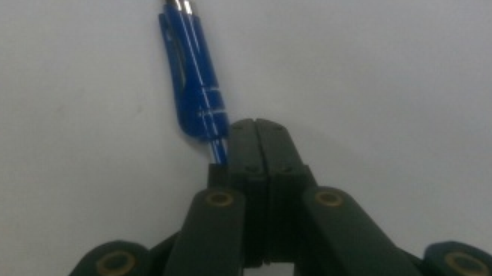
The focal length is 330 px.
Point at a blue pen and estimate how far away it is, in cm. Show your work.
Pixel: (189, 78)
Edges: (168, 57), (207, 47)
Apparent size = √((207 − 168)² + (57 − 47)²) = 40 px
Physical size ≈ 1.4 cm
Distance = focal length × physical size ÷ apparent size = 330 × 1.4 ÷ 40 = 11.5 cm
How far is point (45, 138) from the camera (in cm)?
11.2
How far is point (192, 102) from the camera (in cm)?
10.1
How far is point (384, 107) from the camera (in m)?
0.118
